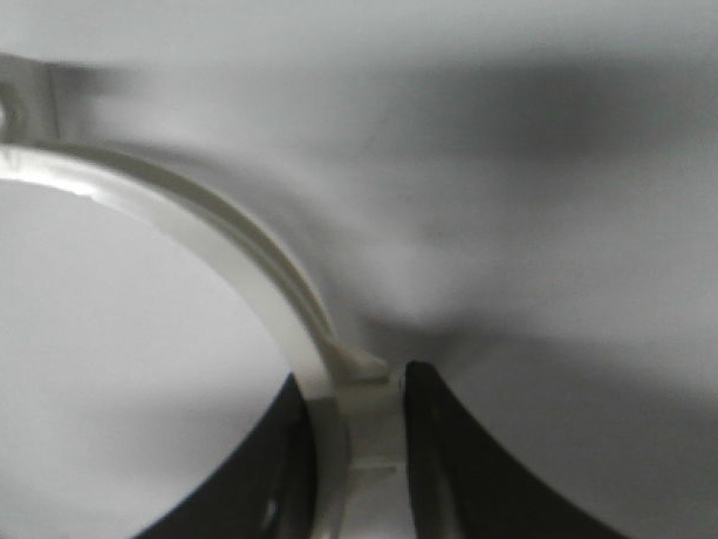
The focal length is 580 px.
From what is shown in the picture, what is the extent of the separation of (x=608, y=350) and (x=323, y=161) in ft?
0.250

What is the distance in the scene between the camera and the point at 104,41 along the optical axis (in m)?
0.124

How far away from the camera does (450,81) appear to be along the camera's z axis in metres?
0.121

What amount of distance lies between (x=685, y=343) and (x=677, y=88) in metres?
0.055

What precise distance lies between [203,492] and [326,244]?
6.7 cm

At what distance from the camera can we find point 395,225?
0.128m

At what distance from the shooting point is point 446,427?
8.9cm

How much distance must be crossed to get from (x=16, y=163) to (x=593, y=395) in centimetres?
12.7

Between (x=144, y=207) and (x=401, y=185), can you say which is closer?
(x=144, y=207)

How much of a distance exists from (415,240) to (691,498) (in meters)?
0.088

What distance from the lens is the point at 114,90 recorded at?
0.413 feet

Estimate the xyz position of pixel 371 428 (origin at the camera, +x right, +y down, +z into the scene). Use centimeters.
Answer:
(0.2, 3.0, 11.1)

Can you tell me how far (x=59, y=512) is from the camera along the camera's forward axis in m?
0.146

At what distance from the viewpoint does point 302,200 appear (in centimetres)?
12.8

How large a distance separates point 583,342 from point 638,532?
49mm

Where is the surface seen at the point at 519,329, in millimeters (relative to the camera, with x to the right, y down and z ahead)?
(36, 14, 131)

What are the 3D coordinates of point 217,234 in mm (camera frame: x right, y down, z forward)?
(-25, -6, 102)

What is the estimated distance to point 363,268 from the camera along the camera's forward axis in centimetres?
13.1

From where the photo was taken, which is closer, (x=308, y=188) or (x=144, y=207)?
(x=144, y=207)

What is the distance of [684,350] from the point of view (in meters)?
0.130
